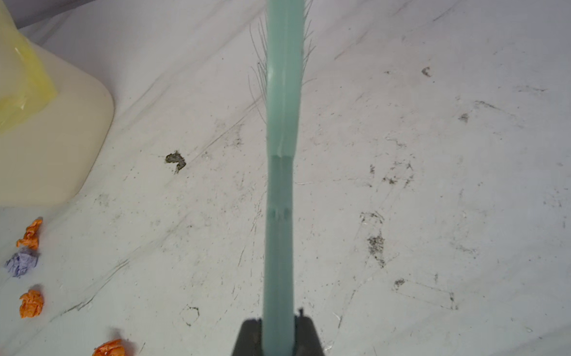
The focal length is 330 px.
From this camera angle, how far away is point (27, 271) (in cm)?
46.2

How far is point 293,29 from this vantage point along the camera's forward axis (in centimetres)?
8.6

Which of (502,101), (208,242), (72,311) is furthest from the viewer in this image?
(72,311)

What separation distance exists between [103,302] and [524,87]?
1.672 feet

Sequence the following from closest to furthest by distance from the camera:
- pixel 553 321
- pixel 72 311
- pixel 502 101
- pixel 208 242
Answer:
pixel 553 321 → pixel 502 101 → pixel 208 242 → pixel 72 311

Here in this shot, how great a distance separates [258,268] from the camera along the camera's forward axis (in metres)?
0.354

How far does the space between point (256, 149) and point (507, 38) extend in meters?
0.270

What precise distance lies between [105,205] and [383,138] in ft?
1.188

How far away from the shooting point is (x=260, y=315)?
1.136 ft

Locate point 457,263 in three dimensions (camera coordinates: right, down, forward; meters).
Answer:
(0.150, 0.069, 0.298)

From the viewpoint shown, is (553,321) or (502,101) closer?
(553,321)

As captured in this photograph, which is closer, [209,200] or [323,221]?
[323,221]

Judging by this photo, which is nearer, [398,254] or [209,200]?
[398,254]

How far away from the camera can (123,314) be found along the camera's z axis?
0.400m

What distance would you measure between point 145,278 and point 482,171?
1.239 feet

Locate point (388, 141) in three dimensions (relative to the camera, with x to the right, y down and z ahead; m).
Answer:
(0.103, -0.035, 0.329)

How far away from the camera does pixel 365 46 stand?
350mm

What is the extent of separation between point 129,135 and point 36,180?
11.7cm

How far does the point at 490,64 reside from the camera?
309 mm

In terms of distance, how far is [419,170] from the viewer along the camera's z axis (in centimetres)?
31.7

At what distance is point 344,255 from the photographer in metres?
0.329

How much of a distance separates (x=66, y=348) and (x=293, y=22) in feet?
1.633

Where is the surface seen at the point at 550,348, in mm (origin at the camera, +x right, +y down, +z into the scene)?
(205, 123, 272)
